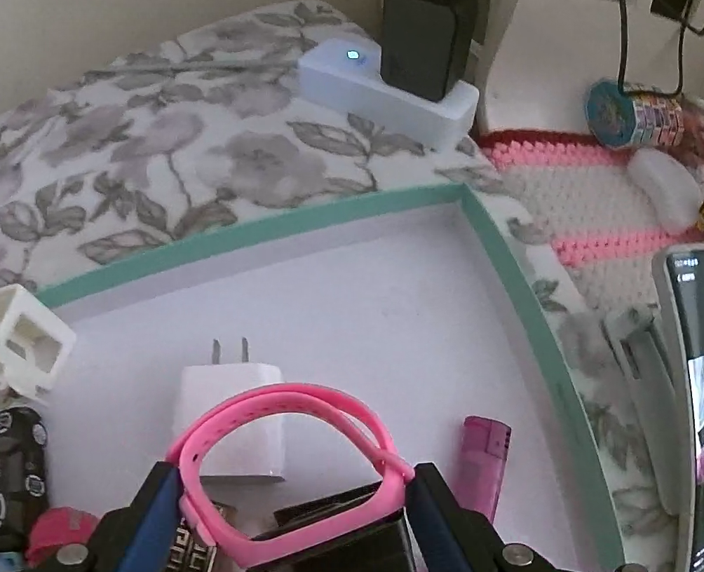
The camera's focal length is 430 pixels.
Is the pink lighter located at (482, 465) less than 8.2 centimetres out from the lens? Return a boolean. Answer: False
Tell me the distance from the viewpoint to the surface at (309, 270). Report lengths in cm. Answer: Approximately 20.7 centimetres.
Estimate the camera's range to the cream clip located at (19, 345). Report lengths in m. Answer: Approximately 0.151 metres.
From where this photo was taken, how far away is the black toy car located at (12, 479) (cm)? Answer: Approximately 12.5 centimetres.
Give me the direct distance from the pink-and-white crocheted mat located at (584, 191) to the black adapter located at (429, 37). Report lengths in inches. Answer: Approximately 5.9 inches.
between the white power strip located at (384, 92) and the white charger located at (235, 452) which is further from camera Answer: The white power strip.
